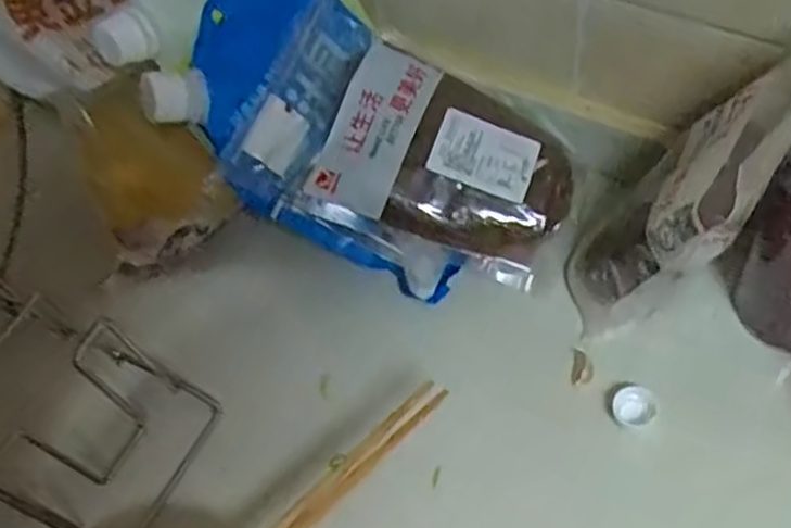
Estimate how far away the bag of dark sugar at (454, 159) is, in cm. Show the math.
Edge pixels: (336, 115), (565, 219)
True span ~ 16.0 cm
Span in pixels = sqrt((565 - 336)**2 + (219 - 115)**2) = 252 px
Focal length ~ 800 px
Distance = focal length * true span / span in pixels = 800 * 16.0 / 252 = 50.8 cm
